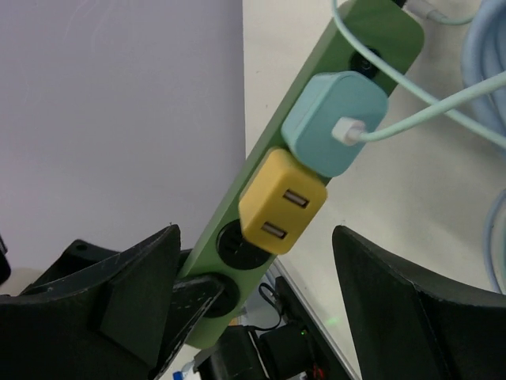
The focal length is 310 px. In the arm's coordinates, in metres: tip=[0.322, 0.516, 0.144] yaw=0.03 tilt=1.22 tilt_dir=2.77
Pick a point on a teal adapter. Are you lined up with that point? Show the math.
Teal adapter: pixel (336, 103)
Where the gripper would land if lowered straight down: (256, 232)
Error right in the image ≈ 0.011 m
Error up in the image ≈ 0.061 m
Image right, in the arm's axes = (cos(yaw), sin(yaw)) = (cos(0.03), sin(0.03)) = (1.000, 0.030)
Image up, in the arm's axes = (-sin(yaw), cos(yaw)) = (-0.030, 1.000)
Move = error right * image right + error up * image up = 0.011 * (1.000, 0.030) + 0.061 * (-0.030, 1.000) = (0.009, 0.061) m
Target = tip + move = (0.322, 0.516) + (0.009, 0.061) = (0.331, 0.577) m
Distance to move = sqrt(0.009^2 + 0.061^2) = 0.062 m
Lined up (within 0.02 m)? 0.062 >= 0.02, so no
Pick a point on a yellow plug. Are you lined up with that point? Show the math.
Yellow plug: pixel (283, 195)
Where the gripper would land if lowered straight down: (256, 232)
Error right in the image ≈ 0.010 m
Error up in the image ≈ 0.024 m
Image right, in the arm's axes = (cos(yaw), sin(yaw)) = (cos(0.03), sin(0.03)) = (1.000, 0.030)
Image up, in the arm's axes = (-sin(yaw), cos(yaw)) = (-0.030, 1.000)
Move = error right * image right + error up * image up = 0.010 * (1.000, 0.030) + 0.024 * (-0.030, 1.000) = (0.009, 0.024) m
Target = tip + move = (0.322, 0.516) + (0.009, 0.024) = (0.331, 0.540) m
Distance to move = sqrt(0.009^2 + 0.024^2) = 0.026 m
Lined up (within 0.02 m)? 0.026 >= 0.02, so no
